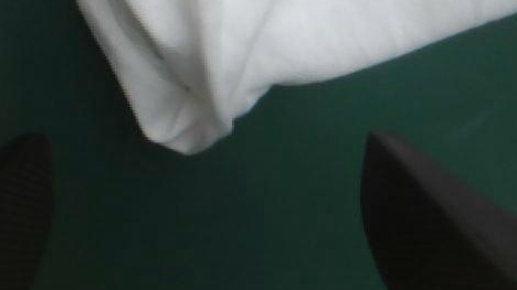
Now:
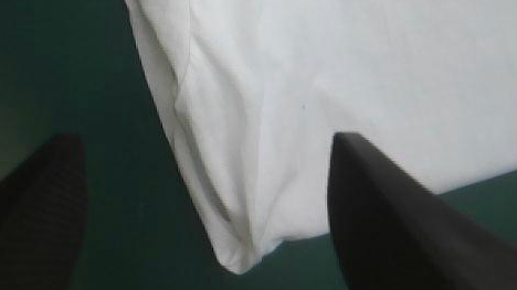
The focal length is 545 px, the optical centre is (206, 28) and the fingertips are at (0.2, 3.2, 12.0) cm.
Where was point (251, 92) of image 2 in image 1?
out of view
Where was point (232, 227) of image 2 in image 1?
[171, 68]
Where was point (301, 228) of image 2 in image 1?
[306, 65]
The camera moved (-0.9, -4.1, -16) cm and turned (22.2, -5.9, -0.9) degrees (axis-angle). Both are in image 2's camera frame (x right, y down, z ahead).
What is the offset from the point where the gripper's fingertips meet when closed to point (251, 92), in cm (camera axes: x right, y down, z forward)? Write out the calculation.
Match in image 1: out of view, so can't triangulate
Estimated depth ≈ 27.8 cm
Right of the camera = (x - centre x) · depth / focal length = (251 - 206) · 27.8 / 545 = 2.3 cm
Down from the camera = (y - centre y) · depth / focal length = (92 - 28) · 27.8 / 545 = 3.3 cm
Offset = (right, down, depth) - fingertips = (2.3, 3.3, 27.8) - (0.2, 3.2, 12.0) = (2.1, 0.1, 15.8) cm
If I closed now, would that point be between the fingertips? no
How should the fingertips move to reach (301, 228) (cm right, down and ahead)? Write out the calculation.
Match in image 1: (306, 65)
Lens distortion: small
Corrected for the turn = (306, 65) rotated by (-22.2, 5.9, 0.9) degrees = (379, 302)
Disparity in x = 379 - 301 = 78 px
Pixels from centre = 379 - 206 = 173 px
Depth = (focal length · move right - pixels from centre · move ahead) / disparity = (545 · (-0.9) - 173 · (-16)) / 78 = (-490.5 - (-2768)) / 78 = 2277.5 / 78 = 29.2 cm
Right of the camera = (x - centre x) · depth / focal length = (301 - 206) · 29.2 / 545 = 5.1 cm
Down from the camera = (y - centre y) · depth / focal length = (228 - 28) · 29.2 / 545 = 10.7 cm
Offset = (right, down, depth) - fingertips = (5.1, 10.7, 29.2) - (0.2, 3.2, 12.0) = (4.9, 7.5, 17.2) cm
If I closed now, would that point be between the fingertips? no
